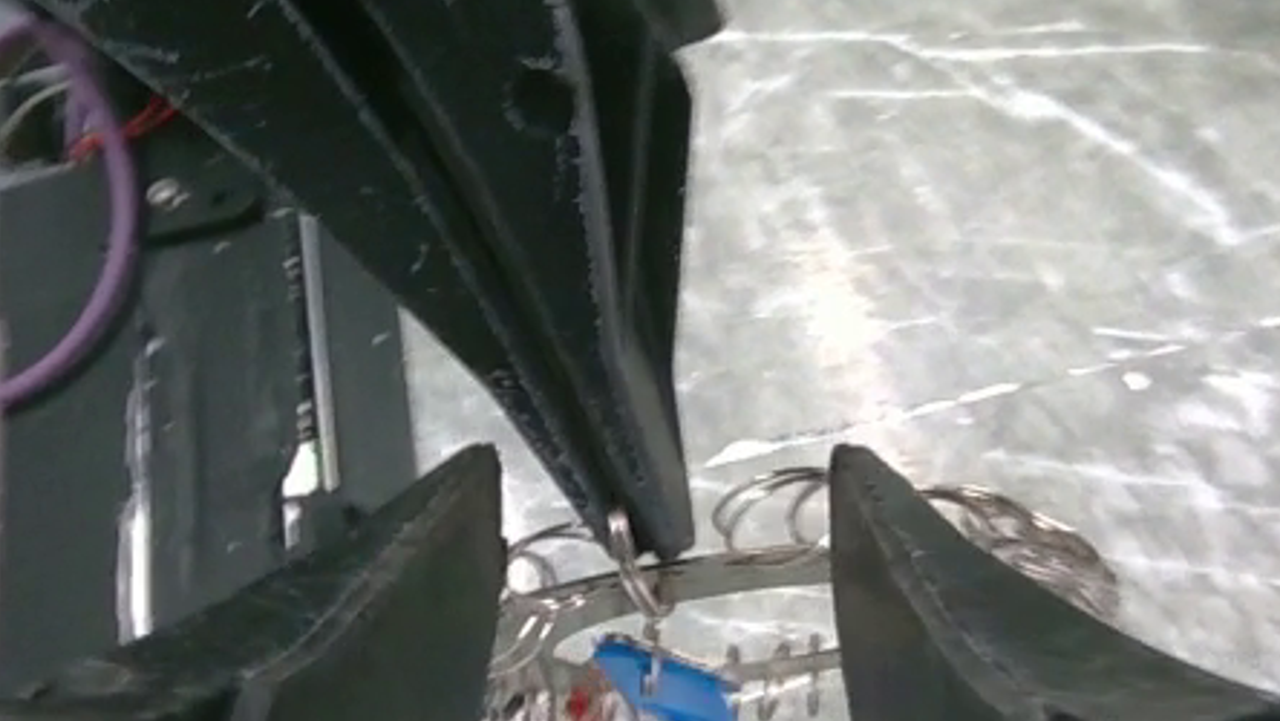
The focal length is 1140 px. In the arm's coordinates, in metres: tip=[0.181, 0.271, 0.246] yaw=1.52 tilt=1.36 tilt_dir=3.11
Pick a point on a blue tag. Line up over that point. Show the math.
Blue tag: at (684, 693)
Going straight down, the gripper lands at: (685, 531)
Gap right in the image ≈ -0.004 m
Gap up in the image ≈ -0.017 m
Image right, in the arm's axes = (cos(yaw), sin(yaw)) = (cos(1.52), sin(1.52)) = (0.051, 0.999)
Image up, in the arm's axes = (-sin(yaw), cos(yaw)) = (-0.999, 0.051)
Move = gap right · image right + gap up · image up = -0.004 · (0.051, 0.999) + (-0.017) · (-0.999, 0.051) = (0.017, -0.005) m
Target = tip + move = (0.181, 0.271) + (0.017, -0.005) = (0.198, 0.266) m
Length of the move = √(0.017² + (-0.005)²) = 0.018 m
Lined up to begin with (within 0.02 m)? 0.018 < 0.02, so yes
